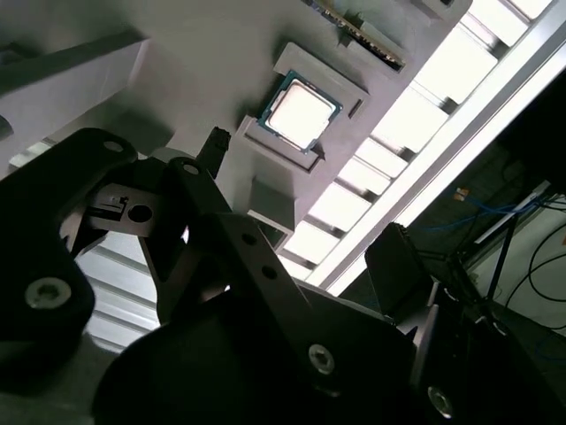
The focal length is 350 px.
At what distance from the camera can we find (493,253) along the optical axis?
119.5cm

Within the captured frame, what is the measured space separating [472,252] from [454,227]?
14.2 centimetres

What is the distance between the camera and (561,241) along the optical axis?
1178 millimetres

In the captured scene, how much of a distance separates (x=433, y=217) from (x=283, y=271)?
53.48 inches

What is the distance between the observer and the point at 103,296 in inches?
12.71

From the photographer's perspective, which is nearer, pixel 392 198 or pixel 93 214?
pixel 93 214

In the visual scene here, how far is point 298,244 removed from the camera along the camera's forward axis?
0.29m

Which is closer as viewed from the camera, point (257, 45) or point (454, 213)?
point (257, 45)

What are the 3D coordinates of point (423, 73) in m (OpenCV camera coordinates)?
(0.086, -0.084, 0.212)

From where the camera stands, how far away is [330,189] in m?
0.26

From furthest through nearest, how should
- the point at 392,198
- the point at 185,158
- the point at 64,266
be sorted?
the point at 392,198
the point at 185,158
the point at 64,266

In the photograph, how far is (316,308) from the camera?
8.7 cm

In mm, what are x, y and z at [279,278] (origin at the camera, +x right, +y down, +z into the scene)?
(-1, 15, 80)

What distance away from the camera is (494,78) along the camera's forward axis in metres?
0.21

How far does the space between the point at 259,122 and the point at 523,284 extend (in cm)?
145.2

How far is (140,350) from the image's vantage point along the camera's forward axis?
0.06 m

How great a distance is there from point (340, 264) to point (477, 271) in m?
1.16

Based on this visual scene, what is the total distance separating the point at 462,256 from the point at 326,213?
115.3 centimetres

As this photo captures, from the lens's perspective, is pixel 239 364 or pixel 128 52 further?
pixel 128 52

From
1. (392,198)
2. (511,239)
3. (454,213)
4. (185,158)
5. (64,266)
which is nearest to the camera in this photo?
(64,266)

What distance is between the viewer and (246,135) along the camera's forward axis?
21.8 cm

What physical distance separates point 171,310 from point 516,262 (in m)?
1.43

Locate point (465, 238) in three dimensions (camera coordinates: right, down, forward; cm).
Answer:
(71.6, 10.9, 135.7)
